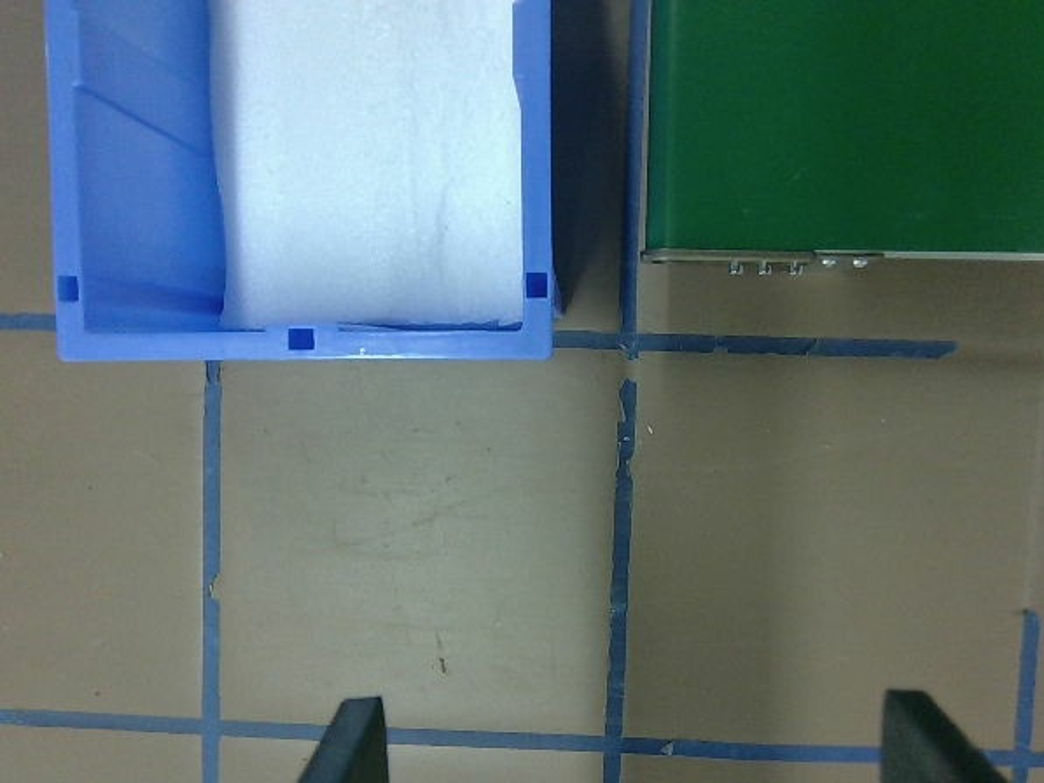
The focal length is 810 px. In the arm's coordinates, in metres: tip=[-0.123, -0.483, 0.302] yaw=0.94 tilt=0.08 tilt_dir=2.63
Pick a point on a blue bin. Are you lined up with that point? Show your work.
Blue bin: pixel (137, 208)
Where the gripper would land: (596, 503)
Offset right in the image ≈ -0.206 m
Offset up in the image ≈ 0.150 m
Image right, in the arm's axes = (cos(yaw), sin(yaw)) = (cos(0.94), sin(0.94)) = (0.590, 0.808)
Image up, in the arm's axes = (-sin(yaw), cos(yaw)) = (-0.808, 0.590)
Move = offset right · image right + offset up · image up = -0.206 · (0.590, 0.808) + 0.150 · (-0.808, 0.590) = (-0.243, -0.078) m
Goal = tip + move = (-0.123, -0.483) + (-0.243, -0.078) = (-0.366, -0.561) m
Distance to move = √((-0.243)² + (-0.078)²) = 0.255 m
Lined up (within 0.02 m)? 0.255 ≥ 0.02, so no
